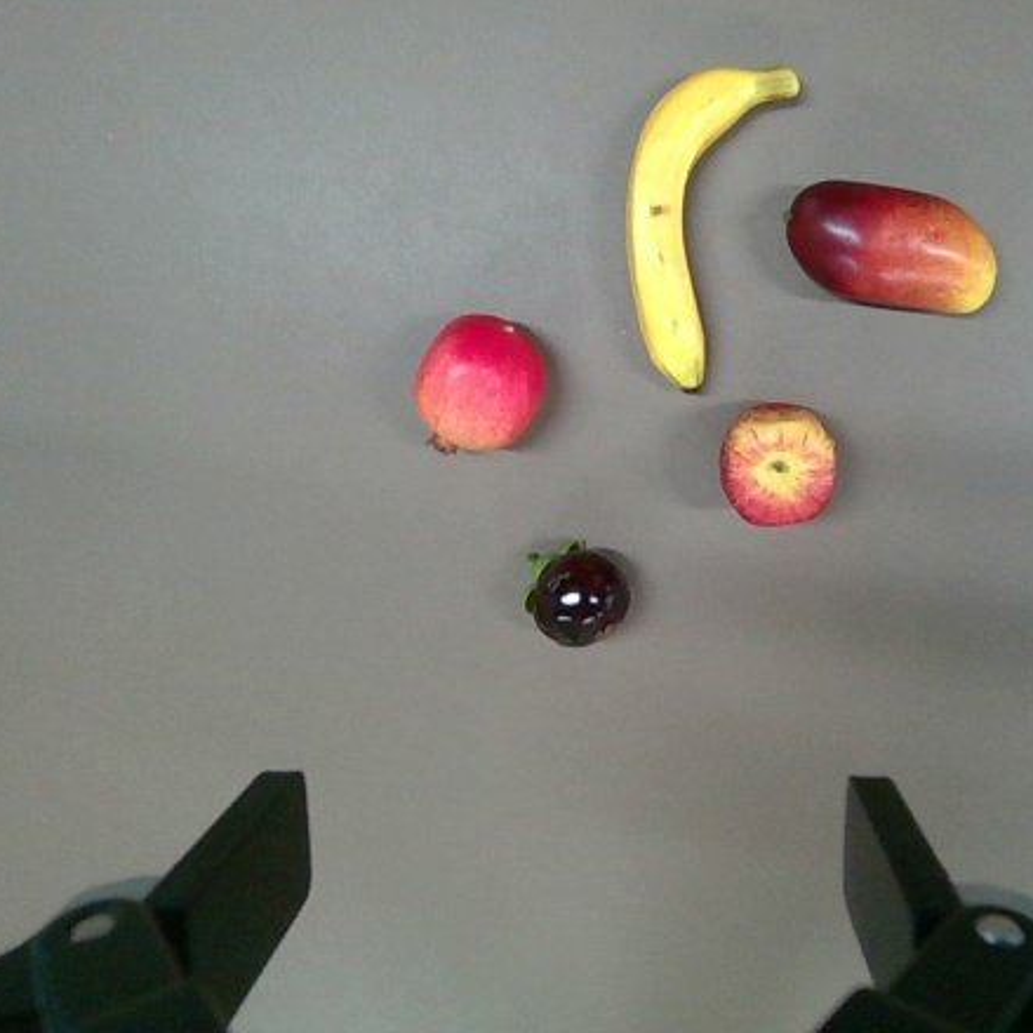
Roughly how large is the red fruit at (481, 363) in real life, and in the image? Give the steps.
Physical size ≈ 7.7 cm
Opposite edges: (481, 316), (481, 450)
Size in the image = 450 - 316 = 134 px
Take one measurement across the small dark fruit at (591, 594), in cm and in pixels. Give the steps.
Physical size ≈ 6.2 cm
Opposite edges: (528, 594), (629, 594)
Size in the image = 629 - 528 = 101 px
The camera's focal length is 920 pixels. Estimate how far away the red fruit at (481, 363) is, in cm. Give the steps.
Depth = focal length · physical size / size in the image = 920 · 7.7 / 134 = 52.9 cm
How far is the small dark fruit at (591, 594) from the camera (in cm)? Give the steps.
Depth = focal length · physical size / size in the image = 920 · 6.2 / 101 = 56.5 cm
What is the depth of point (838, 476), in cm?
57.3
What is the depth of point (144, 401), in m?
0.602
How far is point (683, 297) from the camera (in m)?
0.530
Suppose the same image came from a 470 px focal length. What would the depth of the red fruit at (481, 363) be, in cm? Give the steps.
Depth = focal length · physical size / size in the image = 470 · 7.7 / 134 = 27.0 cm
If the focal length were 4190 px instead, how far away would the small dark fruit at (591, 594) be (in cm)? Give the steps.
Depth = focal length · physical size / size in the image = 4190 · 6.2 / 101 = 257.2 cm
